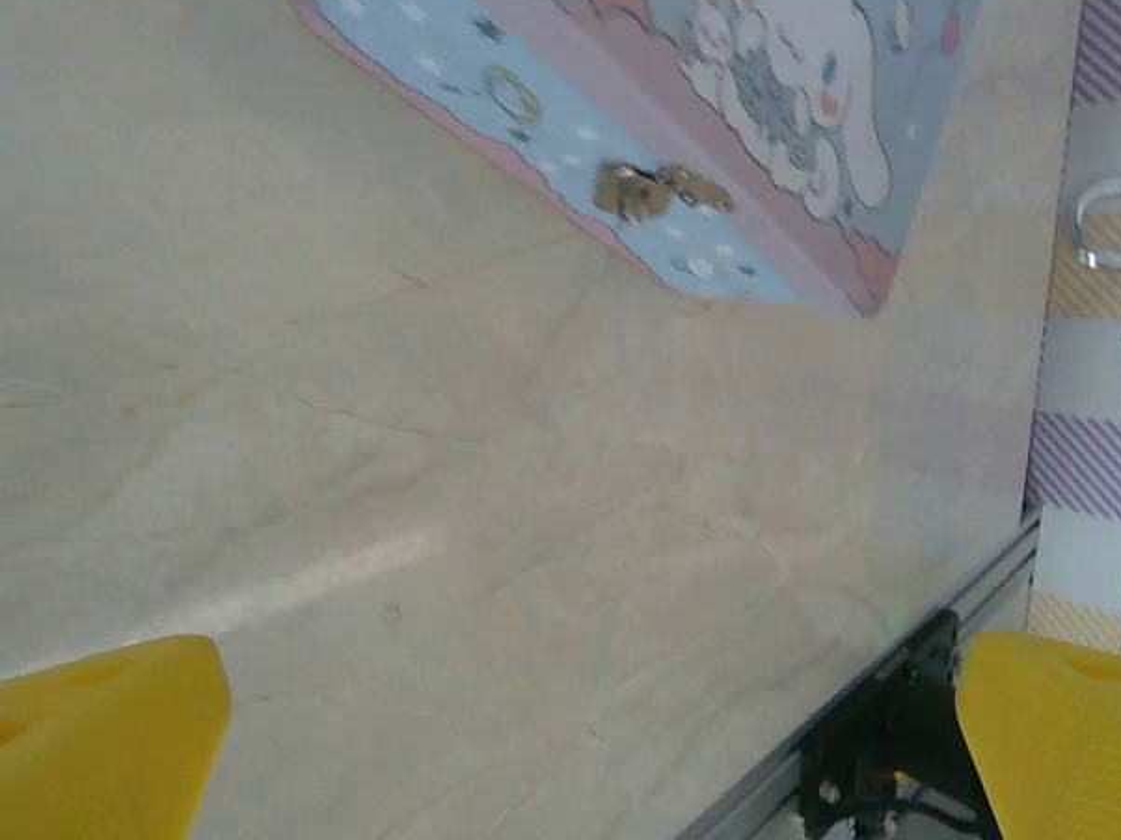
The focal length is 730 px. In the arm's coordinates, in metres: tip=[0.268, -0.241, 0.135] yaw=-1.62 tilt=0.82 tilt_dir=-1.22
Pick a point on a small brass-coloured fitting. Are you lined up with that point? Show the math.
Small brass-coloured fitting: at (643, 189)
Going straight down, the gripper lands at: (245, 488)
Offset right in the picture ≈ 0.082 m
Offset up in the picture ≈ 0.070 m
Picture right, in the arm's axes = (cos(yaw), sin(yaw)) = (cos(-1.62), sin(-1.62)) = (-0.049, -0.999)
Picture up, in the arm's axes = (-sin(yaw), cos(yaw)) = (0.999, -0.049)
Move = offset right · picture right + offset up · picture up = 0.082 · (-0.049, -0.999) + 0.070 · (0.999, -0.049) = (0.066, -0.085) m
Target = tip + move = (0.268, -0.241) + (0.066, -0.085) = (0.334, -0.326) m
Length of the move = √(0.066² + (-0.085)²) = 0.108 m
Lined up (within 0.02 m)? 0.108 ≥ 0.02, so no
